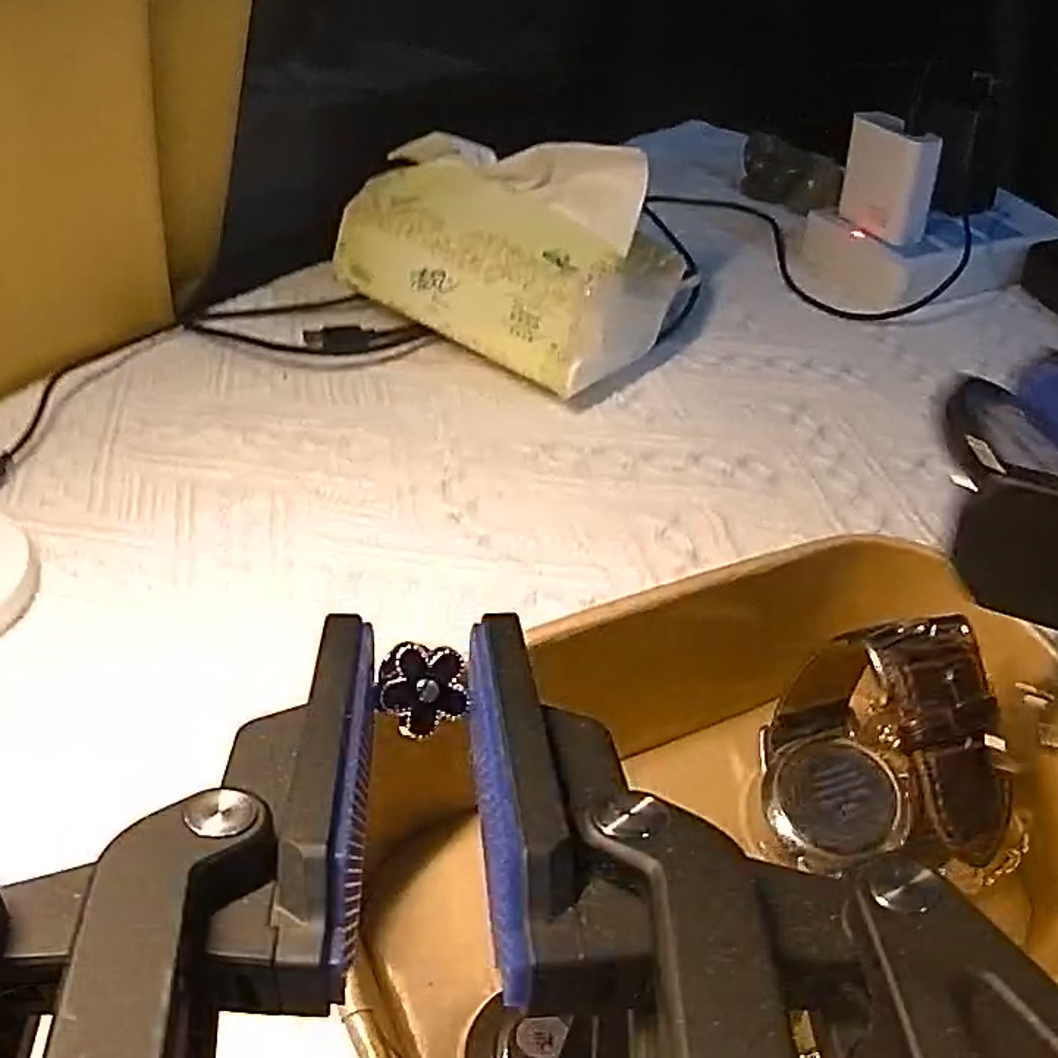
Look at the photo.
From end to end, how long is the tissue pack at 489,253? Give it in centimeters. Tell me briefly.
Estimated 12.5 cm.
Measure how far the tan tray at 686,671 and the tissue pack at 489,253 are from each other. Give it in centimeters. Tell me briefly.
Close to 18.1 cm.
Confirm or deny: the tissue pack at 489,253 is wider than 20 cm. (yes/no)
no
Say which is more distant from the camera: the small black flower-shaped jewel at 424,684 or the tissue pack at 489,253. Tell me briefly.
The tissue pack, by depth.
